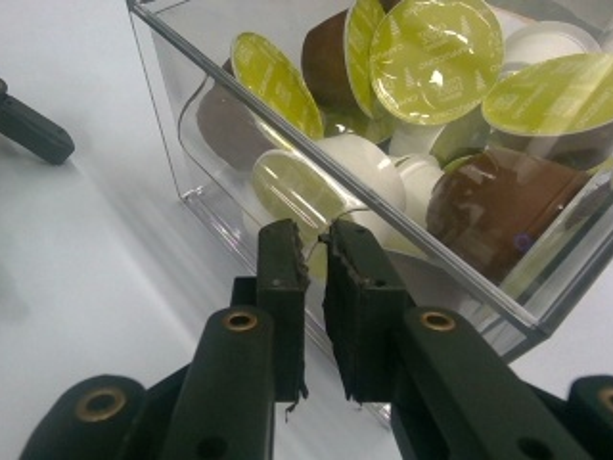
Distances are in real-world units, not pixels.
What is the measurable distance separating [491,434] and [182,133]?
165mm

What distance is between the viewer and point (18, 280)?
0.633 feet

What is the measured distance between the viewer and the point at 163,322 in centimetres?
18.8

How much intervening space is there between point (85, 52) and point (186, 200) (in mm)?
169

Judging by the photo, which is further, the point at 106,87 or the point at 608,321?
the point at 106,87

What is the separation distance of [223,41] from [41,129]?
129 mm

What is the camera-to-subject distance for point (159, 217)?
221 mm

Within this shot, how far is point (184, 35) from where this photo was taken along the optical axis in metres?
0.149

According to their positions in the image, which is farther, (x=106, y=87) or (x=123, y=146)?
(x=106, y=87)

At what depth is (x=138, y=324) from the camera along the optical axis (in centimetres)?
18.6

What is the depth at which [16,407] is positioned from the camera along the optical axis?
16.2 centimetres

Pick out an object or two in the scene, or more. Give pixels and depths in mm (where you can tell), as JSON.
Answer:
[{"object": "capsules", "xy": [430, 58]}, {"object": "box wall", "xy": [186, 125], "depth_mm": 173}]

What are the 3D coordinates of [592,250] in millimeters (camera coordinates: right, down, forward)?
(62, 4, 95)

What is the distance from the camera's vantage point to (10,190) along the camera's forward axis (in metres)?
0.223

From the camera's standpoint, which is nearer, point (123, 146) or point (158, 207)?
point (158, 207)

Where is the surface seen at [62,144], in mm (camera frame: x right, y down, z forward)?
(-139, -48, 225)

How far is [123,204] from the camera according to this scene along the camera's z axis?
22.4 cm

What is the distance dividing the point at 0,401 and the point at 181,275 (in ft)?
0.298
